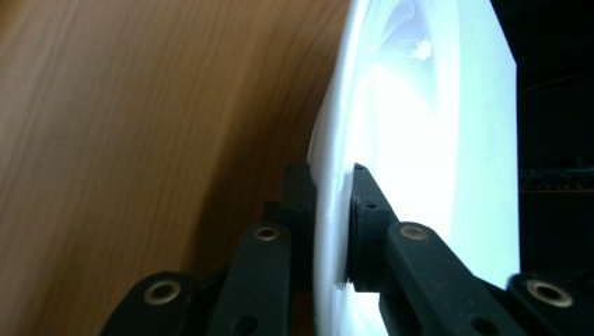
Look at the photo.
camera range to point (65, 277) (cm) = 9
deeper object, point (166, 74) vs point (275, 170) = point (275, 170)
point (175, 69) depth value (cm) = 11
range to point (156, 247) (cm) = 10
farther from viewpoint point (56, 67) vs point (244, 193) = point (244, 193)
